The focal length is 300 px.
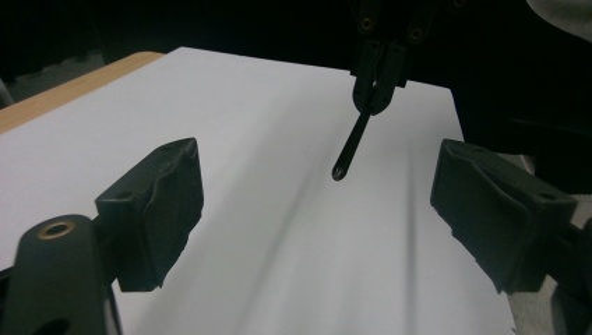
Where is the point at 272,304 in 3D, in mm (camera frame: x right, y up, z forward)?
(-15, -89, 196)

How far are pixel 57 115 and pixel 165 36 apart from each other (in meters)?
0.893

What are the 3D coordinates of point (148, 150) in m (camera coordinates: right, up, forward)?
(-0.158, 0.019, 0.323)

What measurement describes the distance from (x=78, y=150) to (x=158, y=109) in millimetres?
109

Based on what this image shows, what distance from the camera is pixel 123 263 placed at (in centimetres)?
7.2

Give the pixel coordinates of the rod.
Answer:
(352, 143)

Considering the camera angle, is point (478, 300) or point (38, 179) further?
point (38, 179)

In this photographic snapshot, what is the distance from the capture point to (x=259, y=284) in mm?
208

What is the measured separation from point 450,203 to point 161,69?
52.2cm

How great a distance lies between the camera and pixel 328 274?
0.216m

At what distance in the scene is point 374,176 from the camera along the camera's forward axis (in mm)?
307

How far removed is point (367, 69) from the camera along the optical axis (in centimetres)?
16.8

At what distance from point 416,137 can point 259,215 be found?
0.743ft

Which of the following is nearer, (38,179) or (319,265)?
(319,265)

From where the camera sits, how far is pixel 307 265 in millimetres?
221

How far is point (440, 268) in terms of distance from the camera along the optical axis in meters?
0.224

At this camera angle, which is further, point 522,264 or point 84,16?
point 84,16

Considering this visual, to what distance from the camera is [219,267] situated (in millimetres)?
216
